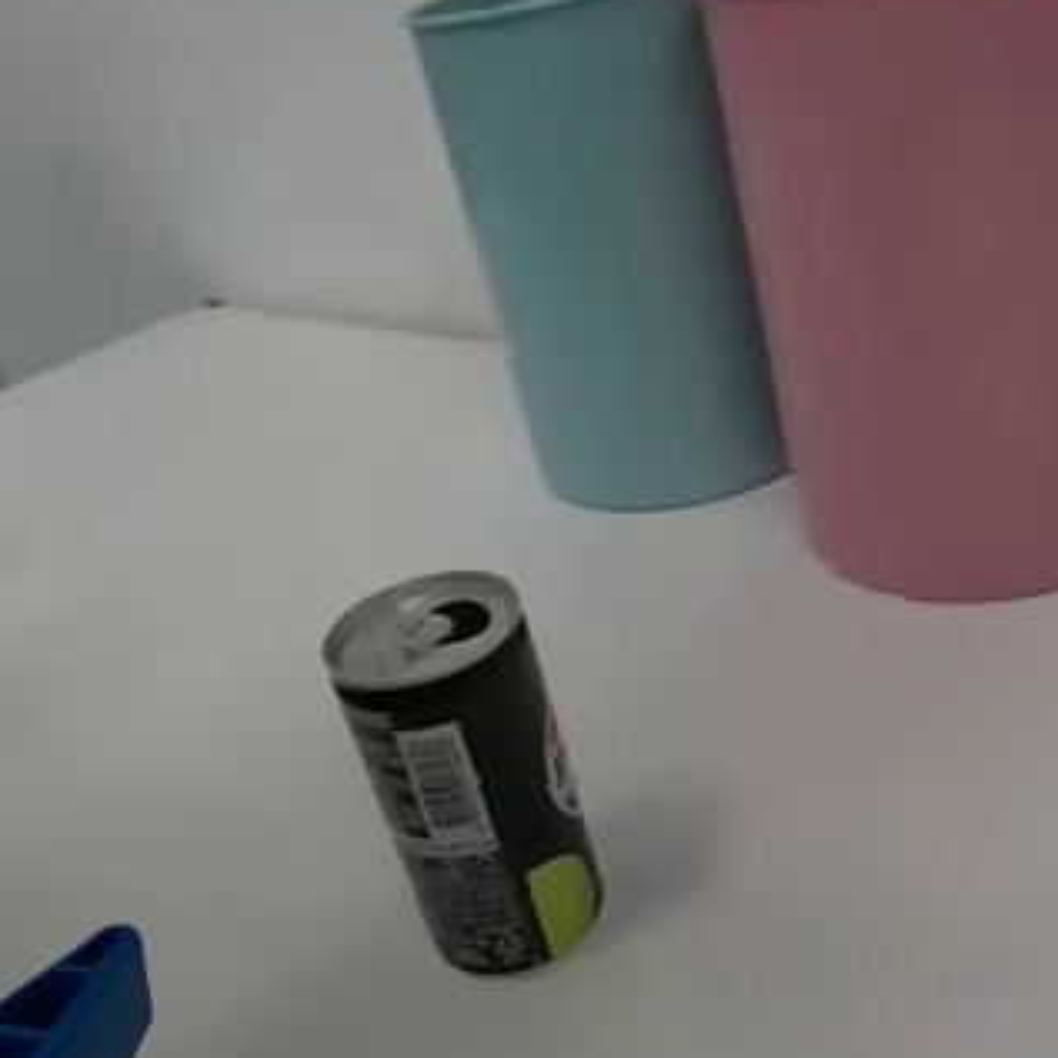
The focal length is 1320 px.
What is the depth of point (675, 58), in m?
0.503
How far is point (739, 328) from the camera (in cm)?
56.4
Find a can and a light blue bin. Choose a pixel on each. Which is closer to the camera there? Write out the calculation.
Can: pixel (452, 709), depth ≈ 32.4 cm
Light blue bin: pixel (589, 145), depth ≈ 51.9 cm
Compare the depths: 32.4 < 51.9
Answer: can
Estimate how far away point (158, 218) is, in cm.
110.5
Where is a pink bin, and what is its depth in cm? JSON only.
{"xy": [962, 195], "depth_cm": 41.0}
